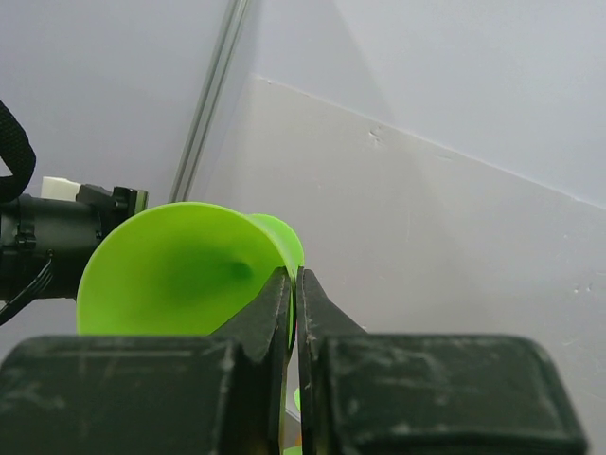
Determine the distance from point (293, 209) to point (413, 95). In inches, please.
11.8

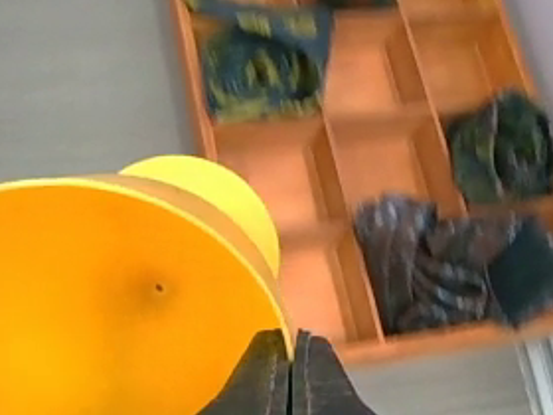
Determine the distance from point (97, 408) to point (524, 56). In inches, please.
22.2

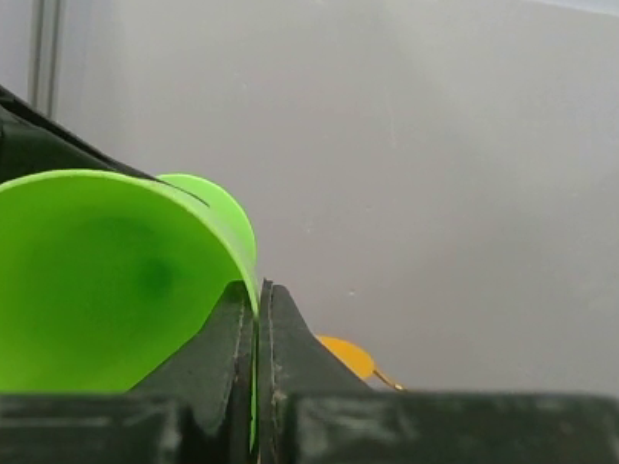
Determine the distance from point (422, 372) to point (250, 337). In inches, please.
24.8

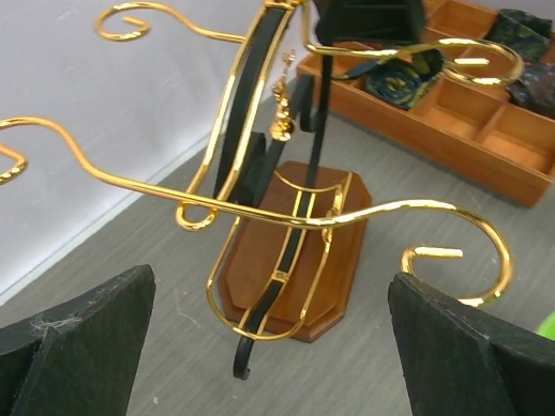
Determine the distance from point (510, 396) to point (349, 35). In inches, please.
9.9

